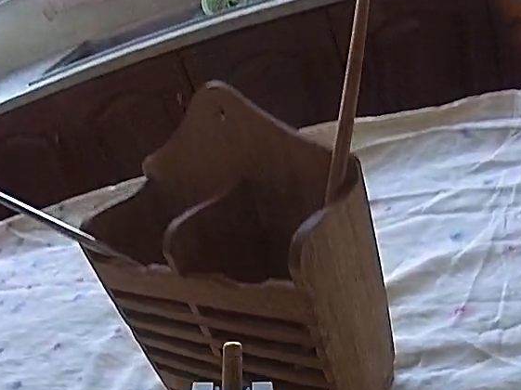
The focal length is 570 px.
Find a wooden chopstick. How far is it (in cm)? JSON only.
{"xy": [339, 161], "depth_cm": 26.1}
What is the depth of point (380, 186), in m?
0.503
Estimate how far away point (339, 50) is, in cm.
121.3
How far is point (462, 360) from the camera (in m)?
0.316
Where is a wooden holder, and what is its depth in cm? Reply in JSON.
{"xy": [236, 244], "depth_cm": 29.9}
